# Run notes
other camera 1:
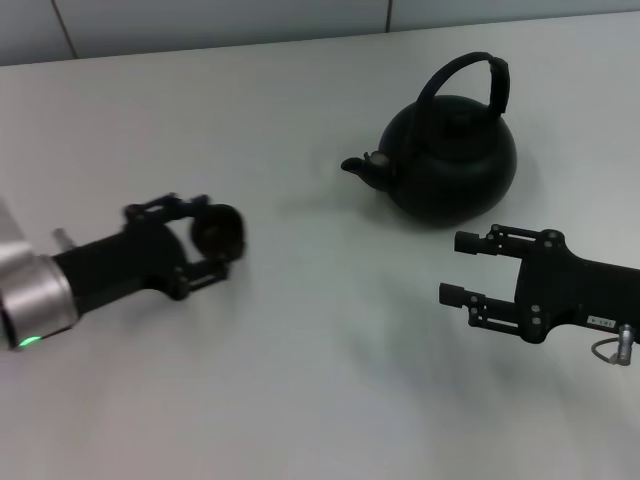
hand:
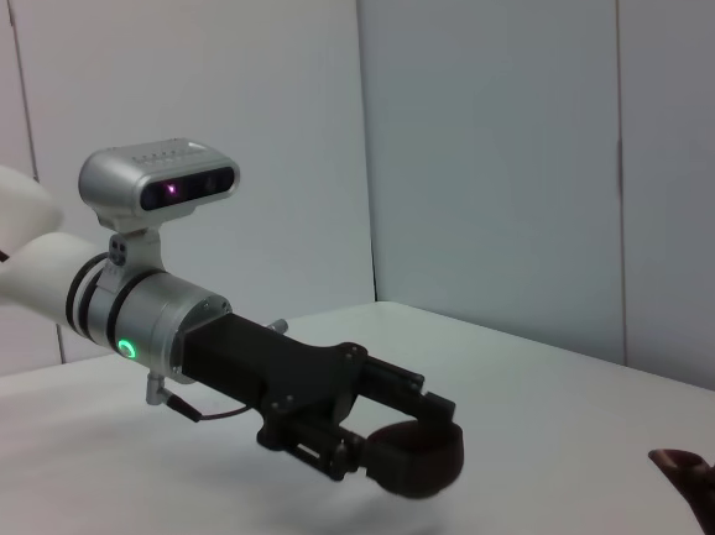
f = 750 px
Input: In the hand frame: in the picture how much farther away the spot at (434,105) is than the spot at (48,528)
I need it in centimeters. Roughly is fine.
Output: 41 cm
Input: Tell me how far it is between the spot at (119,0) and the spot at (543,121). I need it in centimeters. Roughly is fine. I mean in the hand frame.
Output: 47 cm
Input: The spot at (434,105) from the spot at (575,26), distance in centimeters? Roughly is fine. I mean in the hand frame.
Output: 21 cm
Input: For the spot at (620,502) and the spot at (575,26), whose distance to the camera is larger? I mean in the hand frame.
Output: the spot at (575,26)
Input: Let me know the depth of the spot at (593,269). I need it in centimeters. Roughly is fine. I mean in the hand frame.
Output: 72 cm
